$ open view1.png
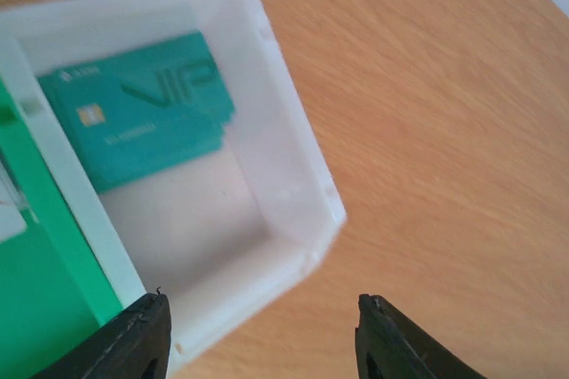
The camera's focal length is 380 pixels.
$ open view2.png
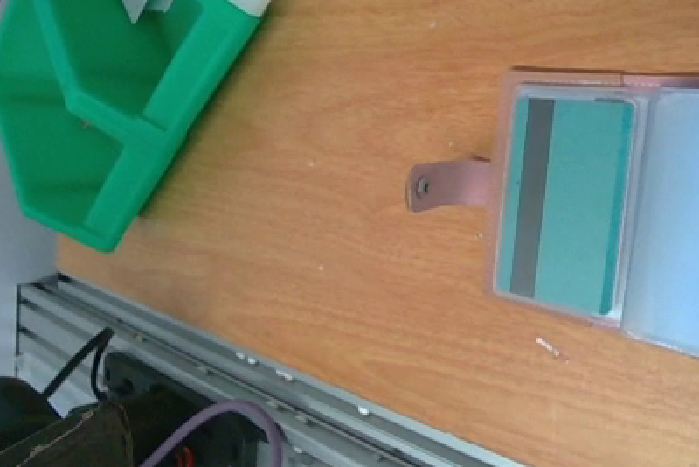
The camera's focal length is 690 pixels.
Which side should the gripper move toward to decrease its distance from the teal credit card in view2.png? right
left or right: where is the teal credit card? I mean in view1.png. left
